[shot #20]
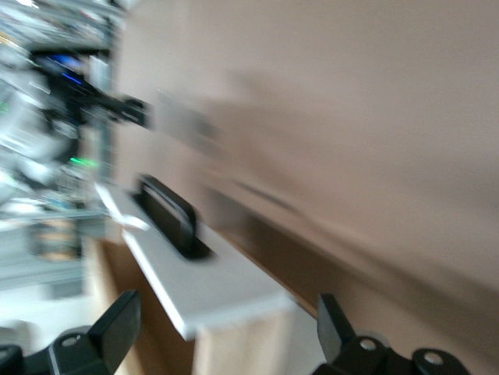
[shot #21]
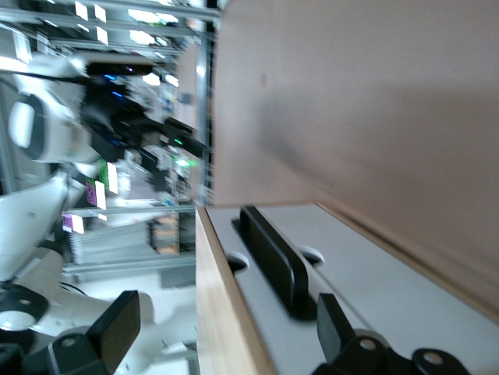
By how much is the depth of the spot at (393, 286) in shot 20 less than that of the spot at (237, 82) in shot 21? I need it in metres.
0.763 m

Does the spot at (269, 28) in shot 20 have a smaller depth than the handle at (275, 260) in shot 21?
no

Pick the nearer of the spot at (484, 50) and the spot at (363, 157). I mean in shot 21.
the spot at (484, 50)

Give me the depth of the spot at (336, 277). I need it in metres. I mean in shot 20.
0.292 m

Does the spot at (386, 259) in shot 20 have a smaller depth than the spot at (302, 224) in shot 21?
yes

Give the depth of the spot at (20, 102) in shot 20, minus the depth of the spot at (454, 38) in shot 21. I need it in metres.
0.159 m

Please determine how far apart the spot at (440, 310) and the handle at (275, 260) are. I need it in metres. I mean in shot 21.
0.133 m

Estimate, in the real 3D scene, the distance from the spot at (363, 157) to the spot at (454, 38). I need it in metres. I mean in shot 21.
0.165 m

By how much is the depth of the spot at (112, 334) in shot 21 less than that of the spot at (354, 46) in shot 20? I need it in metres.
0.147 m

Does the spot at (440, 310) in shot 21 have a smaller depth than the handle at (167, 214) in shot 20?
yes

